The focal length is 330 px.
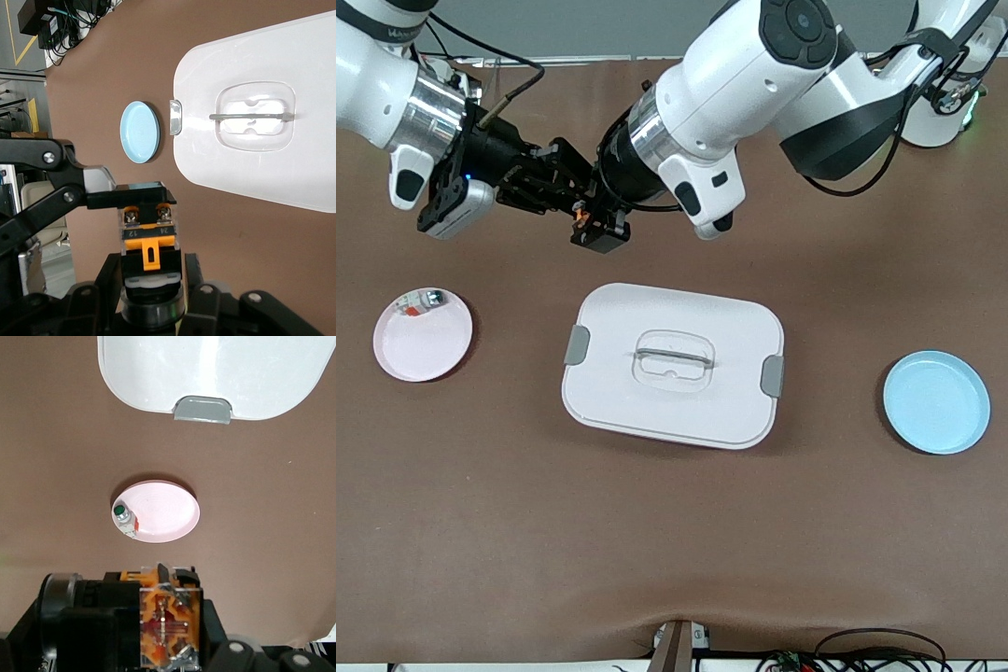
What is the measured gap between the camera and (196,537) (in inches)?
30.17

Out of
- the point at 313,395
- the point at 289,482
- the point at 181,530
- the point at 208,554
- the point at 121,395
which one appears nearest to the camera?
the point at 121,395

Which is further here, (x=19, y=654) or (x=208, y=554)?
(x=208, y=554)

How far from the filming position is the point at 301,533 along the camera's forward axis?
76.6cm

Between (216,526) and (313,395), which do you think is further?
(216,526)

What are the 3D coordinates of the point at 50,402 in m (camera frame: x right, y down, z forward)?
(-0.190, -0.164, 0.516)

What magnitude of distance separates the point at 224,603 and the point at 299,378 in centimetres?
76.0

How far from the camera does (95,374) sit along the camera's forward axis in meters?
0.488

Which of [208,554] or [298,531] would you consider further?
[208,554]

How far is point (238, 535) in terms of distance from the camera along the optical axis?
2.510ft

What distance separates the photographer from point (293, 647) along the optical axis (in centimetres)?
121.0

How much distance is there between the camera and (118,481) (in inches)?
25.15

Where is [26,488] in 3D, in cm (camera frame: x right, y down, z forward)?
(-28.4, -3.1, 64.3)

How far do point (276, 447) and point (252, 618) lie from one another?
0.645 metres

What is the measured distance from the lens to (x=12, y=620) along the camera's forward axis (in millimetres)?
1040

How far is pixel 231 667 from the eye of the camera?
0.337 ft

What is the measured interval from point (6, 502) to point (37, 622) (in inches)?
24.10

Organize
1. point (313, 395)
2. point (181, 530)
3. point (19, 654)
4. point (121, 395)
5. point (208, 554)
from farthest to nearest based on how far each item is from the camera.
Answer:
point (208, 554) → point (181, 530) → point (313, 395) → point (121, 395) → point (19, 654)

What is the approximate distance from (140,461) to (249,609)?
635 mm

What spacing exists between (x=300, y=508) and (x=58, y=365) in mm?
541

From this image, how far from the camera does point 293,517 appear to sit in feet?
2.389

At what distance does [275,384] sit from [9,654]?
346 millimetres

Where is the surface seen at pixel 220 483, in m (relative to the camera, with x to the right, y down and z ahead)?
(0.102, -0.040, 0.652)
